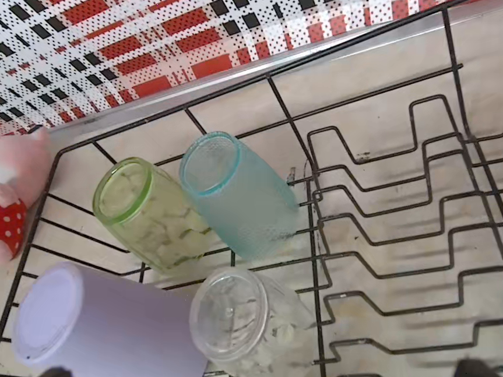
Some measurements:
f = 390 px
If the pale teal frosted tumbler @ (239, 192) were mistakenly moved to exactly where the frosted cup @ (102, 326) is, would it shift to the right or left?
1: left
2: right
1
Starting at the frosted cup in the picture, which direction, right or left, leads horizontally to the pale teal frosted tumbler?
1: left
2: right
2
